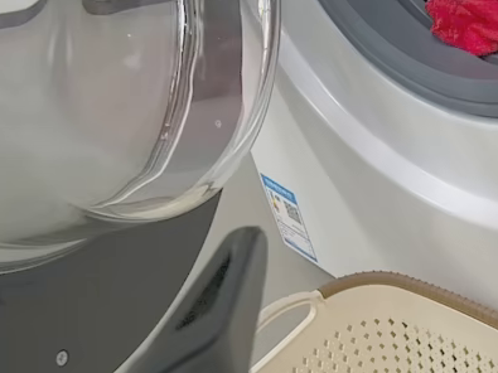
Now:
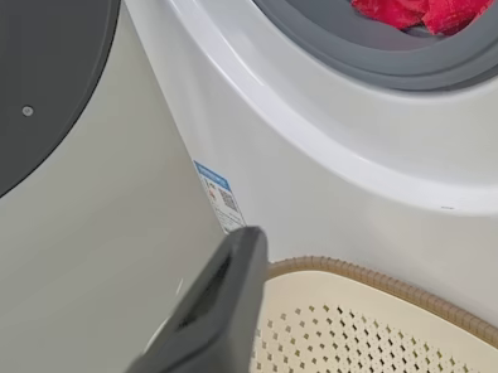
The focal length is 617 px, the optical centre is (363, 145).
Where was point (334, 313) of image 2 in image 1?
[398, 326]
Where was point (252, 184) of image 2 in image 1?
[318, 197]
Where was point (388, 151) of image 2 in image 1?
[463, 173]
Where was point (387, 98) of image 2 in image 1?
[466, 123]
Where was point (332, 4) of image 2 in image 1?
[411, 29]
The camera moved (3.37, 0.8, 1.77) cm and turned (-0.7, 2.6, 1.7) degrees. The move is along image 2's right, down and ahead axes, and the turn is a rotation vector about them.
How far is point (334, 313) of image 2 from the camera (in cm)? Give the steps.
Same point in image 1: (398, 326)
Lens distortion: small
Corrected for the turn = (398, 326) rotated by (0.7, -2.6, -1.7) degrees = (375, 317)
Disparity in x = 375 - 334 = 41 px
Pixels from centre = 375 - 363 = 12 px
Depth = (focal length × move right - pixels from centre × move ahead) / disparity = (617 × 3.37 - 12 × 1.77) / 41 = (2079.29 - 21.24) / 41 = 2058.05 / 41 = 50.2 cm
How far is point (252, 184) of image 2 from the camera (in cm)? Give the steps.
Same point in image 1: (318, 197)
Lens distortion: small
Corrected for the turn = (318, 197) rotated by (0.7, -2.6, -1.7) degrees = (291, 191)
Disparity in x = 291 - 252 = 39 px
Pixels from centre = 291 - 363 = -72 px
Depth = (focal length × move right - pixels from centre × move ahead) / disparity = (617 × 3.37 - (-72) × 1.77) / 39 = (2079.29 - (-127.44)) / 39 = 2206.73 / 39 = 56.6 cm
